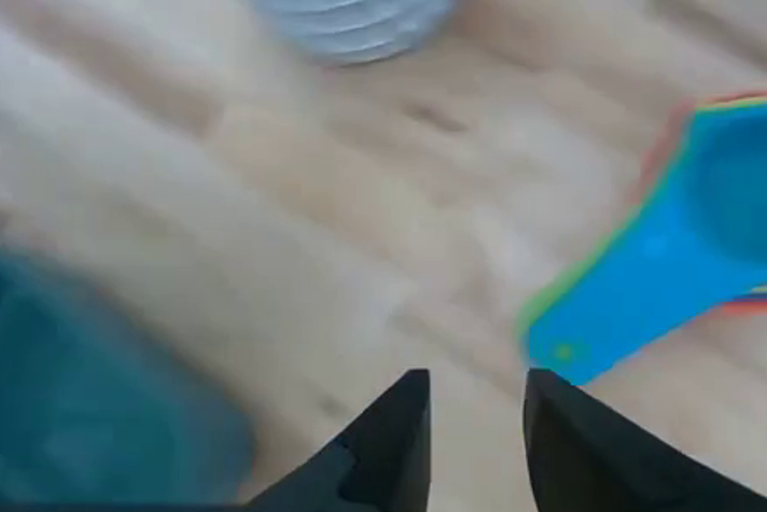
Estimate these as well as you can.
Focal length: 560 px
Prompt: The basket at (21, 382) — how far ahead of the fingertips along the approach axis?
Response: 18.6 cm

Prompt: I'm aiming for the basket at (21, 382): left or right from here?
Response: left

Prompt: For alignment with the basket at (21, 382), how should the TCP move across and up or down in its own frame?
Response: left by 24.2 cm, then down by 10.0 cm

